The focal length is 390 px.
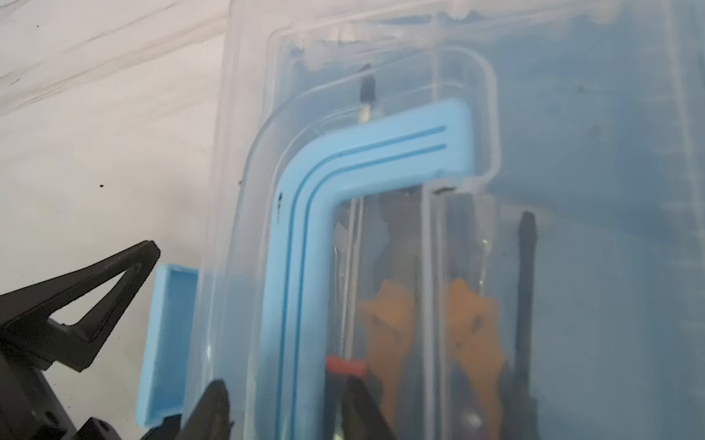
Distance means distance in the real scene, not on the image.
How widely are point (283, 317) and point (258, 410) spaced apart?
22mm

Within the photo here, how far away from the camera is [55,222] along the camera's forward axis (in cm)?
29.7

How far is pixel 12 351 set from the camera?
159mm

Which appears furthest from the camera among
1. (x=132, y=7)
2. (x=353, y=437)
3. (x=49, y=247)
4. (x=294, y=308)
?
(x=132, y=7)

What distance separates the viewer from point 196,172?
0.267m

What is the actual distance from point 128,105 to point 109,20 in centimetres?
9.9

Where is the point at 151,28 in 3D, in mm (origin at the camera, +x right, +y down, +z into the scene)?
(-175, -157, 304)

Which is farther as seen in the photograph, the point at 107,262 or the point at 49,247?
the point at 49,247

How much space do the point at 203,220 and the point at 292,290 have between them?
0.179 metres

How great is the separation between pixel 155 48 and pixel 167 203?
0.132m

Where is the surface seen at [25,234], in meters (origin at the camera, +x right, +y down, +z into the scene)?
(-0.291, 0.014, 0.305)

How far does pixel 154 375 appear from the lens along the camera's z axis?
14.7 centimetres

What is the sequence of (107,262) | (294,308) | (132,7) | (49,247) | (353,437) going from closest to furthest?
(353,437) < (294,308) < (107,262) < (49,247) < (132,7)

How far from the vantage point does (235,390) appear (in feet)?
0.496

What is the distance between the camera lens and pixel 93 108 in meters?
0.307

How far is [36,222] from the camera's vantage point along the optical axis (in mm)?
303

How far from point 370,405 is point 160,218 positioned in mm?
235

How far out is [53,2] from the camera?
0.351 meters

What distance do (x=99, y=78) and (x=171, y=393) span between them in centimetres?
28.9

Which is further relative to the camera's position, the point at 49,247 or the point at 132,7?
the point at 132,7

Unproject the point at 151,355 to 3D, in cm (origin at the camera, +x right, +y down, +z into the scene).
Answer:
(-8.0, 5.0, 14.8)

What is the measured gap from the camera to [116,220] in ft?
0.916
